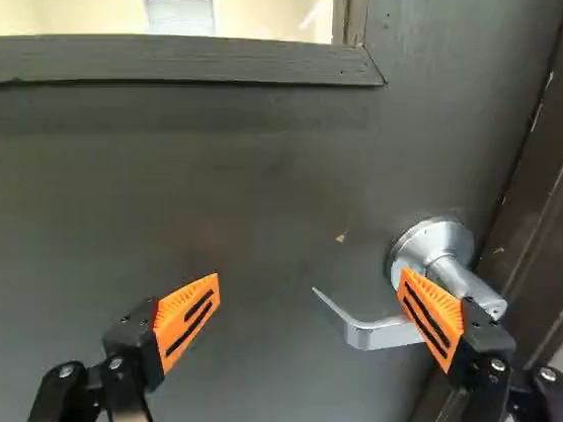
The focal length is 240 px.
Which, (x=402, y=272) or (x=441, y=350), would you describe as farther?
(x=402, y=272)

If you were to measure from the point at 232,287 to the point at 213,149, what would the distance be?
0.370 feet

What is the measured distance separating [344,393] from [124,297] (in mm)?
280

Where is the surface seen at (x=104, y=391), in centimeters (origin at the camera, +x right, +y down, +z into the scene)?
(-6.9, 7.1, 9.6)

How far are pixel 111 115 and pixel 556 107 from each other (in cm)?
29.7

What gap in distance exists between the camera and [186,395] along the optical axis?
0.25 m

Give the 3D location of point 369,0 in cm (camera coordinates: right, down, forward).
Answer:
(4.9, -11.8, 13.7)

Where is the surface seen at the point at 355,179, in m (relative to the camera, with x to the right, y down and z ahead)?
(0.056, -0.023, 0.180)

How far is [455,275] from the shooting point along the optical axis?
0.600 feet

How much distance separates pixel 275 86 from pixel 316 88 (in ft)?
0.08

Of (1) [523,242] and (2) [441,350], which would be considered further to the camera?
(1) [523,242]

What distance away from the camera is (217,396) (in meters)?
0.26

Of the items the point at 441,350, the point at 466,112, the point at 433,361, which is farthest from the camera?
the point at 433,361

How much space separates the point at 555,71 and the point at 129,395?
0.32 m

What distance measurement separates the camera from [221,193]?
17.2cm

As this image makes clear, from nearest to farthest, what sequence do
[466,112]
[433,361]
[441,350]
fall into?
1. [441,350]
2. [466,112]
3. [433,361]

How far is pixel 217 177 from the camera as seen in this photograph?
0.17 meters

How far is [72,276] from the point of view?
0.18m

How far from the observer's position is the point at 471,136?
6.95 inches

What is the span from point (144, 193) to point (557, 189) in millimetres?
298

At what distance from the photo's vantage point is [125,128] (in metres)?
0.15

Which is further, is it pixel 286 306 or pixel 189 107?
pixel 286 306

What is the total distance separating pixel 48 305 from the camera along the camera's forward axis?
18.8cm
